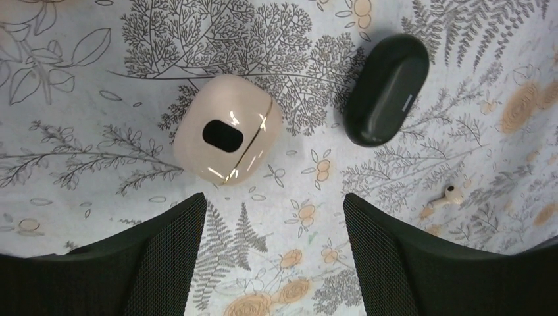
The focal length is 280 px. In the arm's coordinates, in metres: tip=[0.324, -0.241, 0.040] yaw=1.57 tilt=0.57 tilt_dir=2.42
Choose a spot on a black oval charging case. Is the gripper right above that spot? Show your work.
Black oval charging case: pixel (392, 78)
Where the gripper would land: (258, 172)
Offset right in the image ≈ 0.070 m
Offset up in the image ≈ 0.055 m
Image right, in the arm's axes = (cos(yaw), sin(yaw)) = (cos(1.57), sin(1.57)) = (0.001, 1.000)
Image up, in the arm's axes = (-sin(yaw), cos(yaw)) = (-1.000, 0.001)
Move = offset right × image right + offset up × image up = 0.070 × (0.001, 1.000) + 0.055 × (-1.000, 0.001) = (-0.055, 0.070) m
New position = tip + move = (0.324, -0.241) + (-0.055, 0.070) = (0.269, -0.171) m
Distance to move = √((-0.055)² + 0.070²) = 0.089 m
Lined up (within 0.02 m)? 0.089 ≥ 0.02, so no
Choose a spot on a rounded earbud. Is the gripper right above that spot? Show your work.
Rounded earbud: pixel (454, 197)
Where the gripper would land: (258, 172)
Offset right in the image ≈ 0.179 m
Offset up in the image ≈ -0.057 m
Image right, in the arm's axes = (cos(yaw), sin(yaw)) = (cos(1.57), sin(1.57)) = (0.001, 1.000)
Image up, in the arm's axes = (-sin(yaw), cos(yaw)) = (-1.000, 0.001)
Move = offset right × image right + offset up × image up = 0.179 × (0.001, 1.000) + (-0.057) × (-1.000, 0.001) = (0.057, 0.179) m
New position = tip + move = (0.324, -0.241) + (0.057, 0.179) = (0.381, -0.062) m
Distance to move = √(0.057² + 0.179²) = 0.188 m
Lined up (within 0.02 m)? 0.188 ≥ 0.02, so no
